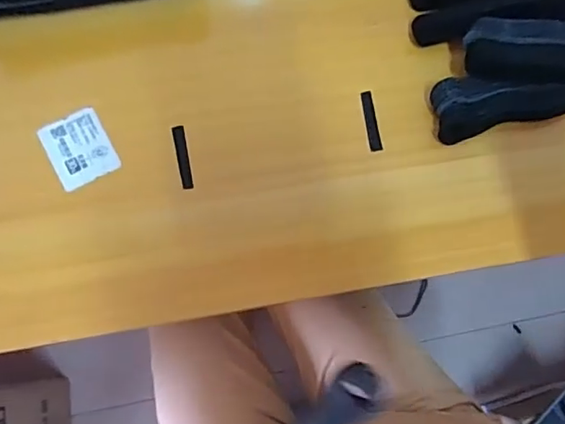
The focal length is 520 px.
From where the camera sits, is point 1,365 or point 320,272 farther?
point 1,365

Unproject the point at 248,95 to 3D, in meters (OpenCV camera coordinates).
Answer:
(-0.027, -0.097, 0.462)

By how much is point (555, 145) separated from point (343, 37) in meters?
0.206

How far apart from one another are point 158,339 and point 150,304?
84 mm

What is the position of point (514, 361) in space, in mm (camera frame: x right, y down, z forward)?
(424, 274, 907)

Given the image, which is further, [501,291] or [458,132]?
[501,291]

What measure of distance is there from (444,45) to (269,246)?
239 mm

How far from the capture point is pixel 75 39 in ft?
1.577

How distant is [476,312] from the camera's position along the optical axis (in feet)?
3.013

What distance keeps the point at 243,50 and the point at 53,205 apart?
20.5 centimetres

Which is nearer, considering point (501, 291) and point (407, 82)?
point (407, 82)

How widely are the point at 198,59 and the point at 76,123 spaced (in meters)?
0.115

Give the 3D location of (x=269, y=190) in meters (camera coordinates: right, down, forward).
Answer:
(-0.010, -0.016, 0.443)

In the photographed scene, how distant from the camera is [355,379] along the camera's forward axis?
0.249m

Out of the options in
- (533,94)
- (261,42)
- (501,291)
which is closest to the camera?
(533,94)

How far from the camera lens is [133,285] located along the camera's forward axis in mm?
426

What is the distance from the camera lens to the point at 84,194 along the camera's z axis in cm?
44.1

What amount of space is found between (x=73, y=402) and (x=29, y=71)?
23.65 inches

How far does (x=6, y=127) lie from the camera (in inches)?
17.57

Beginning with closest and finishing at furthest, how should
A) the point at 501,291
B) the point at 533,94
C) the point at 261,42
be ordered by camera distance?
the point at 533,94 → the point at 261,42 → the point at 501,291

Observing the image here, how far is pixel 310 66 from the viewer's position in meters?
0.470

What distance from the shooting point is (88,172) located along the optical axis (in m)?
0.446

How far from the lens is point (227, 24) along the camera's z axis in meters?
0.478
